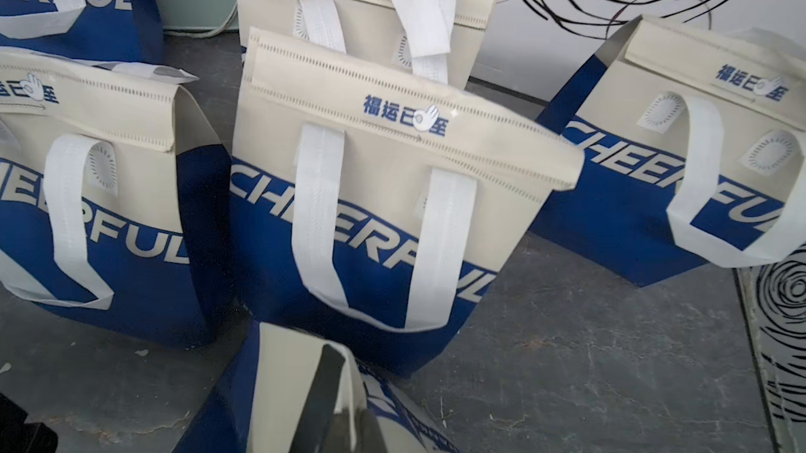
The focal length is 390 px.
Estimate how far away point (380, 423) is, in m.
0.095
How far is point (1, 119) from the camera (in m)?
0.243
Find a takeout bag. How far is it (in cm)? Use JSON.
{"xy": [83, 159], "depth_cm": 20.7}
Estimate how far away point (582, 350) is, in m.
0.434
